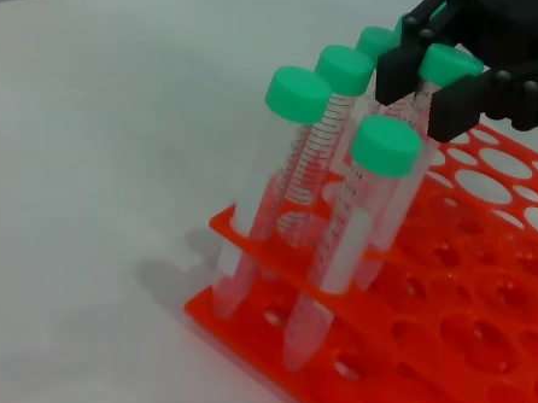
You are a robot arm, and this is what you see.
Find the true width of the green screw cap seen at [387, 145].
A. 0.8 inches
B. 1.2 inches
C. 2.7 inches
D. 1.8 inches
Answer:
A. 0.8 inches
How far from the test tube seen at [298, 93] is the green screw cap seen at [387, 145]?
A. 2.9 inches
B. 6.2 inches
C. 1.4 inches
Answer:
C. 1.4 inches
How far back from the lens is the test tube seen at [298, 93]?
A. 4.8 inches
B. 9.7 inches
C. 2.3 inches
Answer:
B. 9.7 inches
